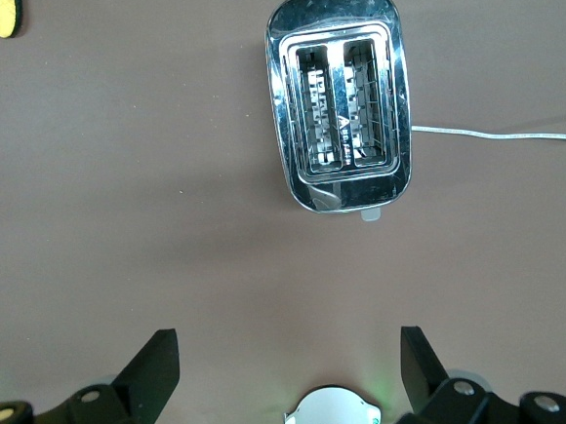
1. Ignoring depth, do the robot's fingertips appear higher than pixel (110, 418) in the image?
yes
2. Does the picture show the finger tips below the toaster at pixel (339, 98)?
yes
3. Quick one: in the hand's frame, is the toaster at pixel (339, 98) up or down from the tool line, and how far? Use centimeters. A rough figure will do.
14 cm up
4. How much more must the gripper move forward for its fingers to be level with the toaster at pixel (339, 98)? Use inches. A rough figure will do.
around 11 in
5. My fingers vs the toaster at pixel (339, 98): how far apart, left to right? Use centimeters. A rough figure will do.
4 cm right
